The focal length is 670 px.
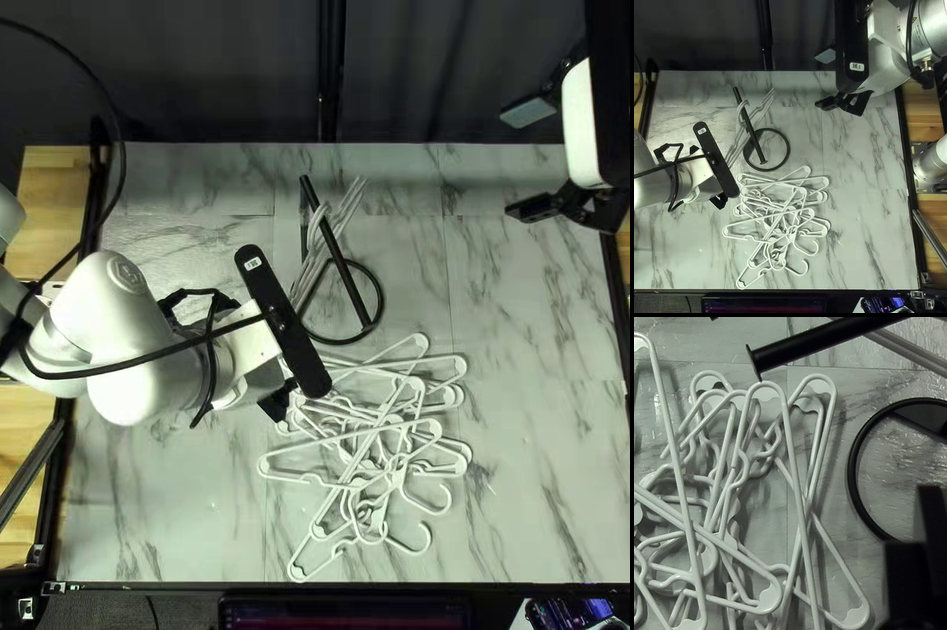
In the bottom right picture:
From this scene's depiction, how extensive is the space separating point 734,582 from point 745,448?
0.421 feet

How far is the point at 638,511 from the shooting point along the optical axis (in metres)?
0.643

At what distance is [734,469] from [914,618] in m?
0.551

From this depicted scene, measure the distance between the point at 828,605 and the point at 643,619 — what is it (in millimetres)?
172

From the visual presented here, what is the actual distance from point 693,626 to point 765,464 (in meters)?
0.166

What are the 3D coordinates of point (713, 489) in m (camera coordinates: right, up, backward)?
(-0.071, -0.015, -0.646)

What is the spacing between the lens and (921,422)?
68.3cm

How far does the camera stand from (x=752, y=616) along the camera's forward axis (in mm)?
634

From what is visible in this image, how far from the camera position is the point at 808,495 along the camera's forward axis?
0.644 m

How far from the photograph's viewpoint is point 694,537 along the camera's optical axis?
2.110 ft

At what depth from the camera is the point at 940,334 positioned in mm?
708

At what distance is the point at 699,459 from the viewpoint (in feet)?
2.165

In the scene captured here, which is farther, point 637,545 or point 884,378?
point 884,378

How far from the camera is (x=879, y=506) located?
66.4 cm

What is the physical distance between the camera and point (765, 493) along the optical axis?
0.661 meters

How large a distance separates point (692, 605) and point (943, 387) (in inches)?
13.06

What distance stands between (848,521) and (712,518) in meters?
0.131

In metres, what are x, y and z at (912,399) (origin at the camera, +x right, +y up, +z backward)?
(0.125, 0.075, -0.685)

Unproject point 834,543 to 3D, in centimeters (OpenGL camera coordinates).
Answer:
(4.4, -6.8, -65.4)
